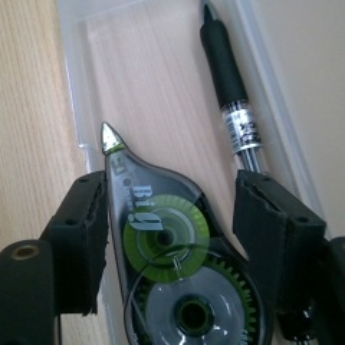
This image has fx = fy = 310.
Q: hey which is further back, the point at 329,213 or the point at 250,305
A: the point at 329,213
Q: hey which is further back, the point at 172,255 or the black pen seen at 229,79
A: the black pen seen at 229,79
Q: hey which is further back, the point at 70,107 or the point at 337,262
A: the point at 70,107
